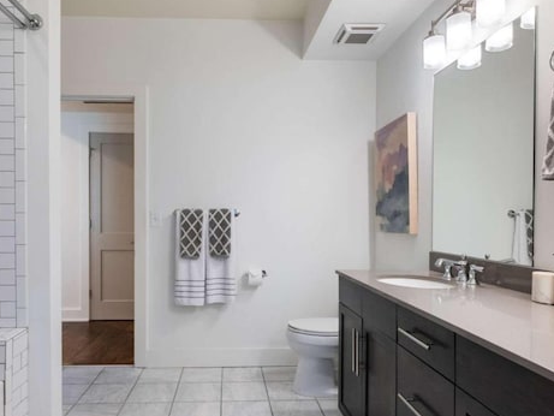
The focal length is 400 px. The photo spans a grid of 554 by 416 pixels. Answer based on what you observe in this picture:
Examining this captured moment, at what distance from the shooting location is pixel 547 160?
141 centimetres

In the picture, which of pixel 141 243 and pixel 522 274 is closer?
pixel 522 274

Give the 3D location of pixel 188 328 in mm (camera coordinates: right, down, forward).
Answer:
(-652, 882, 2860)

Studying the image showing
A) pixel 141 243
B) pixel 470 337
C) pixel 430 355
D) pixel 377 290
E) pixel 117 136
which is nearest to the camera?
pixel 470 337

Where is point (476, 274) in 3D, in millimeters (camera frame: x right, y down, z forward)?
(859, 293, 1825)

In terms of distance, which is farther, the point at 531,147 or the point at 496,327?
the point at 531,147

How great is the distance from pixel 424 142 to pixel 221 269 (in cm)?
154

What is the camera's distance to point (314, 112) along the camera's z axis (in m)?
3.03

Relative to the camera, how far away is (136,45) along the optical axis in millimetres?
2861

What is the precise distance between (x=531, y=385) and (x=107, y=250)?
399 cm

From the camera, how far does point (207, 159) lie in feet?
9.53

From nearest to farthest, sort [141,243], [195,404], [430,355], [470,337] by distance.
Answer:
[470,337] < [430,355] < [195,404] < [141,243]

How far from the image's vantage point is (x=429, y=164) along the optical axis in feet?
7.59

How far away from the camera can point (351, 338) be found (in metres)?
1.95

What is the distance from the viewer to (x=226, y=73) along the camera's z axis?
2.94 meters

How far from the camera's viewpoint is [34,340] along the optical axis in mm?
1670

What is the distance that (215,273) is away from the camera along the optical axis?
2.82 m

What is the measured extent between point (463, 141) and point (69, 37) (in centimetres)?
264

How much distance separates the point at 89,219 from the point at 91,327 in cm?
110

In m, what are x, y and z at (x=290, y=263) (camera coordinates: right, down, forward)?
(0.09, 0.42, 2.99)

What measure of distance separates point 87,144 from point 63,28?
146 centimetres

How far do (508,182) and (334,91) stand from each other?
63.6 inches

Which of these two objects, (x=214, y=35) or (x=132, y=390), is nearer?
(x=132, y=390)
